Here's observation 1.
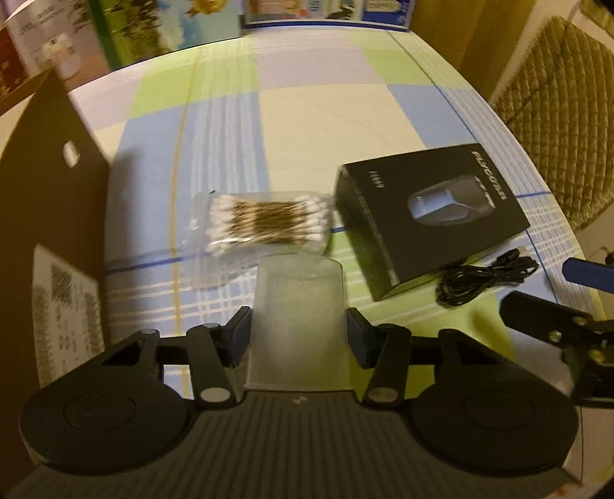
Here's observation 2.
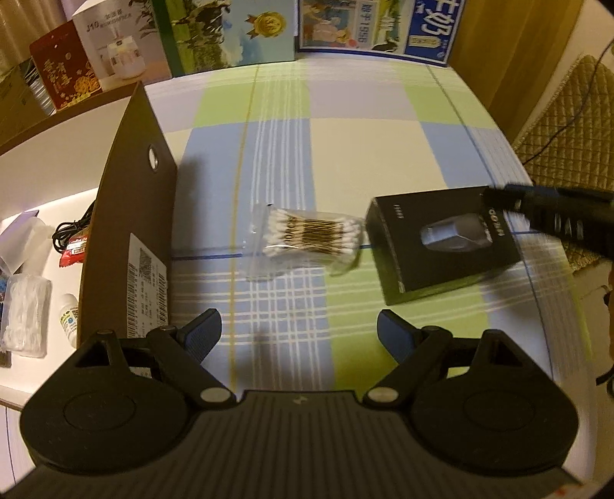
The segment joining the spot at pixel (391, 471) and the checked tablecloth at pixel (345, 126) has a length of 33.0 cm.
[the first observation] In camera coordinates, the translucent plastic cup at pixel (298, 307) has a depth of 13.1 cm.
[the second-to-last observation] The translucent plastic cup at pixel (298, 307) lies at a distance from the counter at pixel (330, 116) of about 19.1 cm.
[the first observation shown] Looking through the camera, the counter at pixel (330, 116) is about 24.8 cm away.
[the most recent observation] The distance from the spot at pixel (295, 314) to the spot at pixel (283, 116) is 23.3 cm.
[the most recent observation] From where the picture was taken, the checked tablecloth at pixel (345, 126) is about 31.3 cm away.
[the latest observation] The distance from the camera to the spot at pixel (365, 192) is 27.0 cm.
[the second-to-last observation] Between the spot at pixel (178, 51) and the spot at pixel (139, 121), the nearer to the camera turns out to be the spot at pixel (139, 121).
